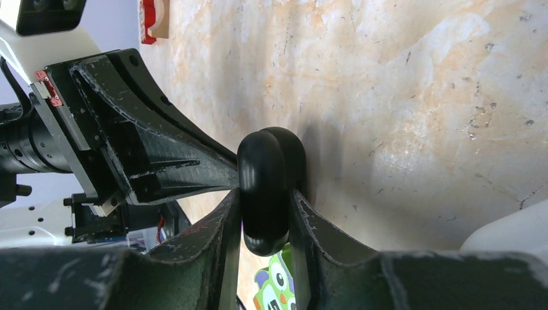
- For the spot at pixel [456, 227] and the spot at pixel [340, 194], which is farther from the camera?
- the spot at pixel [340, 194]
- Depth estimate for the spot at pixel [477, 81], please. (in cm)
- 9.1 centimeters
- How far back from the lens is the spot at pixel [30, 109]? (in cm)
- 18.9 centimeters
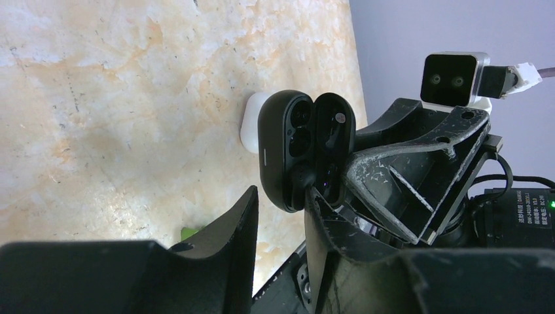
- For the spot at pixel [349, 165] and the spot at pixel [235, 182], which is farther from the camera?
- the spot at pixel [235, 182]
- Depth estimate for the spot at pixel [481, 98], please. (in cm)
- 22.6 centimeters
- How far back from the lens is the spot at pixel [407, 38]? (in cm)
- 54.7 centimeters
